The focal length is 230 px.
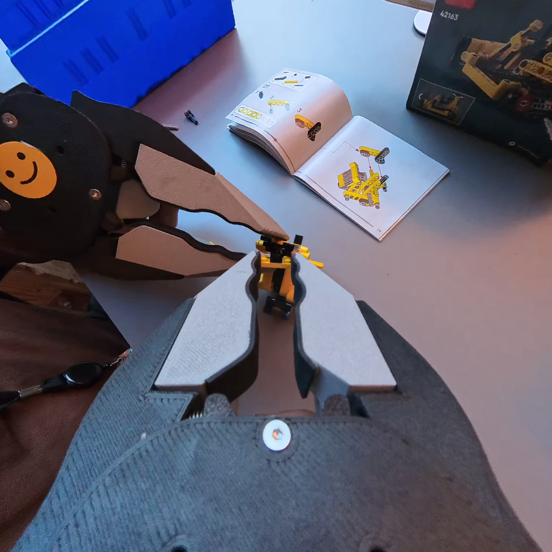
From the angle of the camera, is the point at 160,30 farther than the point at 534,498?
Yes

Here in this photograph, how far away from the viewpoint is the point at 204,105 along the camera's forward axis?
31.8 centimetres

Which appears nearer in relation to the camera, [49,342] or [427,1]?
[427,1]

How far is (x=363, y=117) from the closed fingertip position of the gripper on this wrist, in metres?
0.218

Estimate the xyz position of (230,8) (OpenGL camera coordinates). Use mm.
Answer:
(-65, 380, -330)

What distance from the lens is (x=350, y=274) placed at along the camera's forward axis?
21.9cm

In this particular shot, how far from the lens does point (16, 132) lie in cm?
10.9

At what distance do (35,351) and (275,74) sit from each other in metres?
0.434

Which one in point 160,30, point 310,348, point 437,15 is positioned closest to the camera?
point 310,348

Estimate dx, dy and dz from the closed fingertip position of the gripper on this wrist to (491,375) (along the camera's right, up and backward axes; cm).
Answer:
(16.6, -9.0, -2.5)

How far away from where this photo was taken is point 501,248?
202 millimetres

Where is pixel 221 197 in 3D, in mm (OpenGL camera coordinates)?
(-33, 48, -141)

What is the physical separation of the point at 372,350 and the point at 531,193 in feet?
0.860

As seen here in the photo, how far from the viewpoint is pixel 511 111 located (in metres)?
0.194

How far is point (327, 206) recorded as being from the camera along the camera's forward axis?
244mm

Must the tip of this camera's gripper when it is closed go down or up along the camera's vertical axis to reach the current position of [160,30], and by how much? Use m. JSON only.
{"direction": "up", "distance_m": 0.302}

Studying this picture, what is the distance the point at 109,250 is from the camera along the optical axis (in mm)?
138

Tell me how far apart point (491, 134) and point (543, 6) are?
0.320ft

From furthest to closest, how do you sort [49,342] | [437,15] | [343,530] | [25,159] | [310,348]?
[49,342] → [437,15] → [25,159] → [310,348] → [343,530]

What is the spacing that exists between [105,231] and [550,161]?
1.229 ft

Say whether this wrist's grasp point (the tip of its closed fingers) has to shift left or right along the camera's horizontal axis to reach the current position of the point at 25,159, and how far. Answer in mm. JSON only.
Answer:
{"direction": "left", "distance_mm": 122}

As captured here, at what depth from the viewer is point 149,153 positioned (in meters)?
0.126

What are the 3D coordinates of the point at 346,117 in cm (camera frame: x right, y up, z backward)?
(8.0, 18.0, -26.3)

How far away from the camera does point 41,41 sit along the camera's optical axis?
0.239 meters

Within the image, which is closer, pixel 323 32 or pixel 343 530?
pixel 343 530

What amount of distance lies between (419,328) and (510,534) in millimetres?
175

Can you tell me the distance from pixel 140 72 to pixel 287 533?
463 mm
